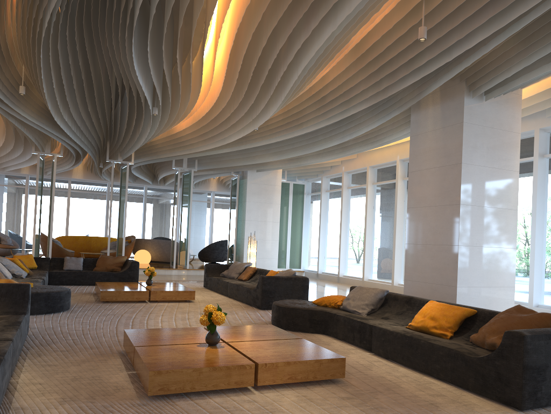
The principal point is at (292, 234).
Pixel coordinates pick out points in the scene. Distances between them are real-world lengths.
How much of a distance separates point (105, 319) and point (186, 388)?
3517 mm

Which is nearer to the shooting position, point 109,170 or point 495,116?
point 495,116

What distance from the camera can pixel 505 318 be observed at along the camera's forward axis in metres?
4.26

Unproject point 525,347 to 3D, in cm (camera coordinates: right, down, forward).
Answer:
(170, 82, 346)

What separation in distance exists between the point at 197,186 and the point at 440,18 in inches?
713

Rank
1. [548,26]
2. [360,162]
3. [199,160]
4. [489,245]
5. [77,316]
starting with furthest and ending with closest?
[199,160], [360,162], [489,245], [77,316], [548,26]

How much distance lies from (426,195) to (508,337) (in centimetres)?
462

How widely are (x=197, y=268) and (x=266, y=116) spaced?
8.09m

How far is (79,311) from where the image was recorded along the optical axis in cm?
711

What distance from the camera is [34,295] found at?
6.55 metres

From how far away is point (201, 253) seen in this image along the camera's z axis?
18869 mm

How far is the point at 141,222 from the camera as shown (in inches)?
861

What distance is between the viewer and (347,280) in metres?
14.5

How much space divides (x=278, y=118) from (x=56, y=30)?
176 inches

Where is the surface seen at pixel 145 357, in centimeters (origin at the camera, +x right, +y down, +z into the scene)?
(-114, 95, 370)

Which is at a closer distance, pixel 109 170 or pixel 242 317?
pixel 242 317

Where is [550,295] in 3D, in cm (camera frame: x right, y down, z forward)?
(472, 111, 870)

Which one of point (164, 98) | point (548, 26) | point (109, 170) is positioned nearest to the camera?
point (548, 26)

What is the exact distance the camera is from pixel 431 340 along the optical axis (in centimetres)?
438

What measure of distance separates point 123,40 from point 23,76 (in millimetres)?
3147

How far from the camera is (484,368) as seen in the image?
376 centimetres

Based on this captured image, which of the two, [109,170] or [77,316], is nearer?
[77,316]

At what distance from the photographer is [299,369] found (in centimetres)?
382
